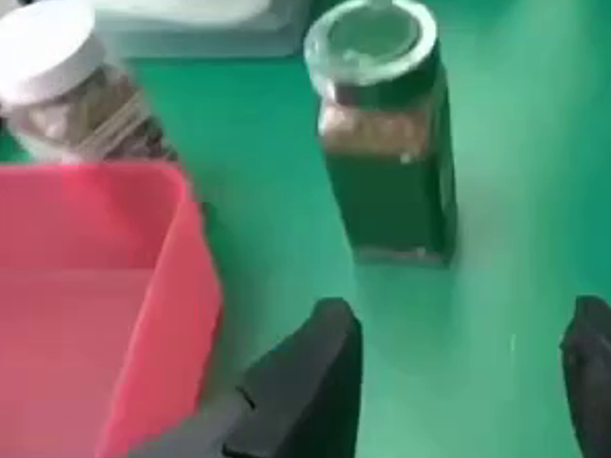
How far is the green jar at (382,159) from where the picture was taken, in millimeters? 231
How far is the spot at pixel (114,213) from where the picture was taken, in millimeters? 283
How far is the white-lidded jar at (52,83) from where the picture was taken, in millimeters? 246
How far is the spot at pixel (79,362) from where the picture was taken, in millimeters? 298
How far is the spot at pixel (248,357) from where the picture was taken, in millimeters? 283
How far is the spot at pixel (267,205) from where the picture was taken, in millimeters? 329
